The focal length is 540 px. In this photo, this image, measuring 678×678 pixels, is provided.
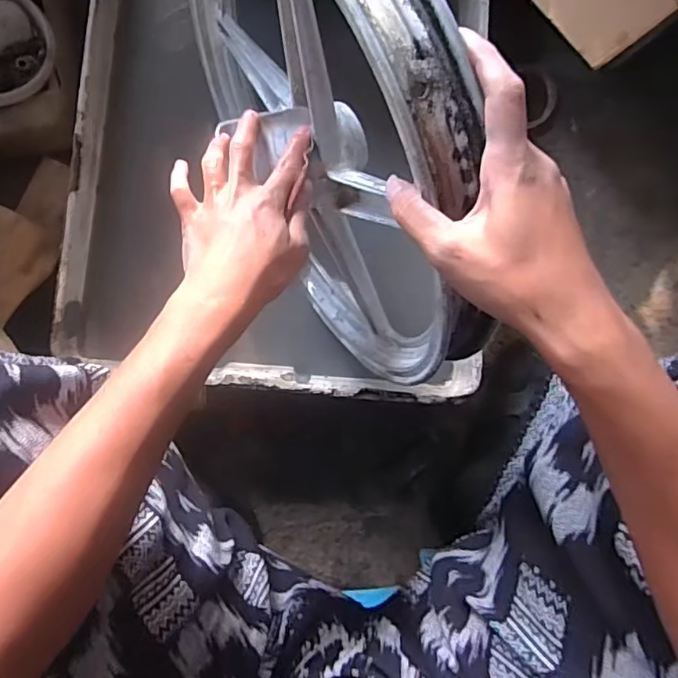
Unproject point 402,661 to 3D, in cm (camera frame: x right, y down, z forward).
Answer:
(4.2, 24.2, 47.6)

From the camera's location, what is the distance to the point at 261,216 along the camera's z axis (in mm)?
372

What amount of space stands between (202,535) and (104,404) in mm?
185

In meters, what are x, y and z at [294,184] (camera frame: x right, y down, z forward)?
(-0.037, -0.124, 0.404)

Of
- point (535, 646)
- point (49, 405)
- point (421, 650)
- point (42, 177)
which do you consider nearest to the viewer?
point (49, 405)

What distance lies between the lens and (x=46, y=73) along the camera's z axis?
569mm

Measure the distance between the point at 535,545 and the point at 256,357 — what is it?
1.149 ft

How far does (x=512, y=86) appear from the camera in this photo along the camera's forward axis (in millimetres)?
263

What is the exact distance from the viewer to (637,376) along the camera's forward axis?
0.270 meters

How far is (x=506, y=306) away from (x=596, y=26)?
0.489 m

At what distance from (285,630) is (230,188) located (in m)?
0.367

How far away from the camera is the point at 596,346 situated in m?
0.269

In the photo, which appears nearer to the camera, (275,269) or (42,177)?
(275,269)

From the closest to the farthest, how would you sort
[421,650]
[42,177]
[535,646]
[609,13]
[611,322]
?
[611,322], [535,646], [421,650], [609,13], [42,177]

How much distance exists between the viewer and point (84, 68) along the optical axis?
573mm

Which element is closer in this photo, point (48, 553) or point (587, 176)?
point (48, 553)

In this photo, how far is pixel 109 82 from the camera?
2.044ft

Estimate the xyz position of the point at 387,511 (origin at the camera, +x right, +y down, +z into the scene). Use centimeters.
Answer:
(5.1, 20.7, 74.0)

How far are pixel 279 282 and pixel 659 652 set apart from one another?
29.9 centimetres

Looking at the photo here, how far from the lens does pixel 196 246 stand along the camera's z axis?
0.374 metres

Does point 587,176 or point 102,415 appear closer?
point 102,415

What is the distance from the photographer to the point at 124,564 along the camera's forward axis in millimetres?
379

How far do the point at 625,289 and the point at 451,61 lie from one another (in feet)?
1.840
